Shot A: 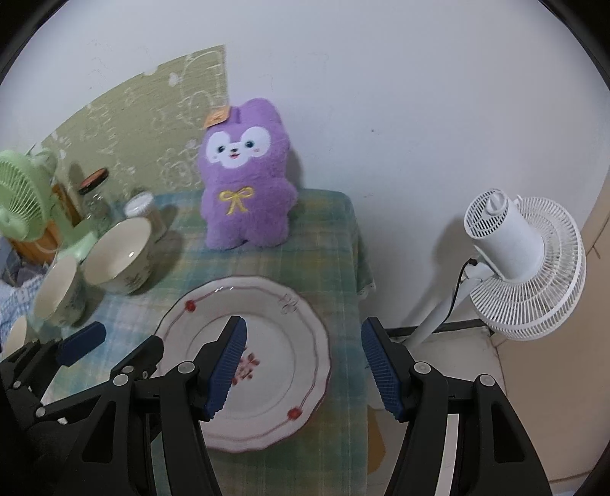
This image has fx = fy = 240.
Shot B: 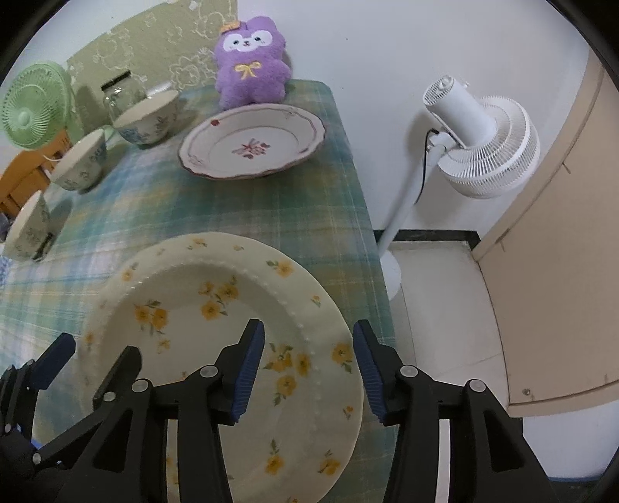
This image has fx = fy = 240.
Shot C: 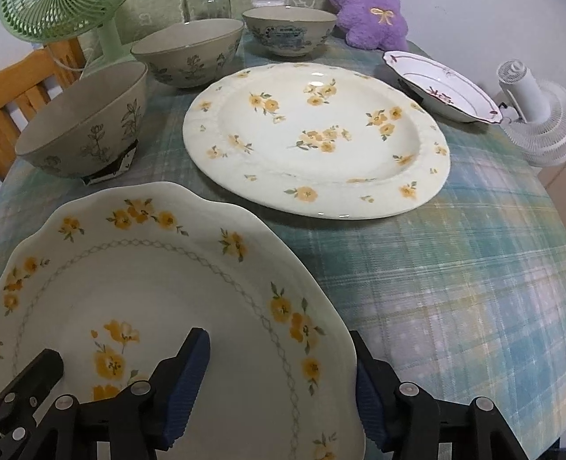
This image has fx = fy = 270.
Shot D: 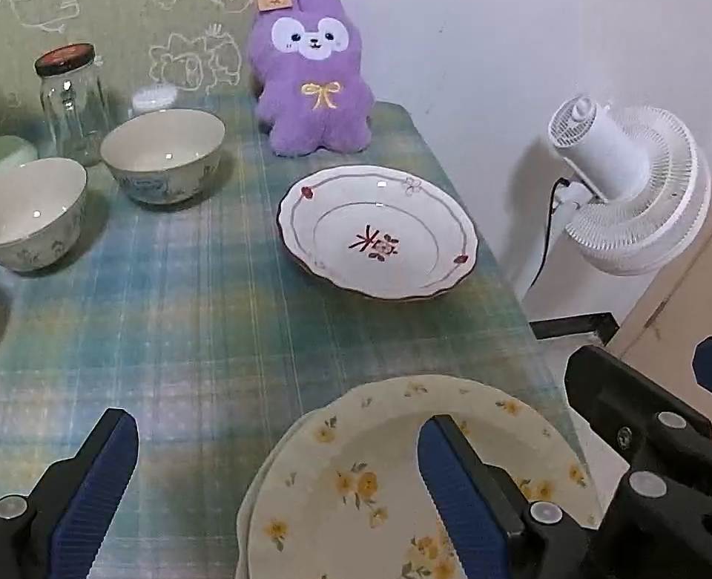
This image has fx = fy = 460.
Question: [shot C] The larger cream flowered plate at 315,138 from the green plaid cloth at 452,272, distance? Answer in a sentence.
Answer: It's about 14.8 centimetres.

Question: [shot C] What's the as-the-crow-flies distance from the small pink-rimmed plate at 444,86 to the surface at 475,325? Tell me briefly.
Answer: 35.7 centimetres or so.

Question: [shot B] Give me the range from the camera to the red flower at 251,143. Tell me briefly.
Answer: Roughly 27.6 centimetres.

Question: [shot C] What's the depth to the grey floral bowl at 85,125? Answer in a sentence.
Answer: It's about 13.0 centimetres away.

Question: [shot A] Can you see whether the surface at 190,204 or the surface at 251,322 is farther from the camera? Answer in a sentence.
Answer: That's the surface at 190,204.

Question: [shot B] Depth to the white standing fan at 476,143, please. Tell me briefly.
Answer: Roughly 36.3 centimetres from the viewpoint.

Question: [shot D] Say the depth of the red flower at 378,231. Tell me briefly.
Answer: About 42.9 centimetres from the camera.

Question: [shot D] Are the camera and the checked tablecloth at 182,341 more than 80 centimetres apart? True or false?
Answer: False.

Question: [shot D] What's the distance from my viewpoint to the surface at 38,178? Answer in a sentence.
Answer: I'd estimate 35.2 centimetres.

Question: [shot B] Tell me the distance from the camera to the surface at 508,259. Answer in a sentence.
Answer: I'd estimate 80.3 centimetres.

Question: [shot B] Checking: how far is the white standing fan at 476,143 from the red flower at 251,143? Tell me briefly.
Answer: Around 45.1 centimetres.

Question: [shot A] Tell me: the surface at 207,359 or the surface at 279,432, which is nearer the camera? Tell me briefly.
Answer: The surface at 207,359, by the look of it.

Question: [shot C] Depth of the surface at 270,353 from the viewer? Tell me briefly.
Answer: Depth: 11.0 centimetres.

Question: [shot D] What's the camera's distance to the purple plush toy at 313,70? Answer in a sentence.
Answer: Its depth is about 46.8 centimetres.

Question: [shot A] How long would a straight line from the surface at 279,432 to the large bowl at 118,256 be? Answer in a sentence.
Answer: They're about 32.8 centimetres apart.

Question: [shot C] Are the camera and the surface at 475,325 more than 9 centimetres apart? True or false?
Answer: True.

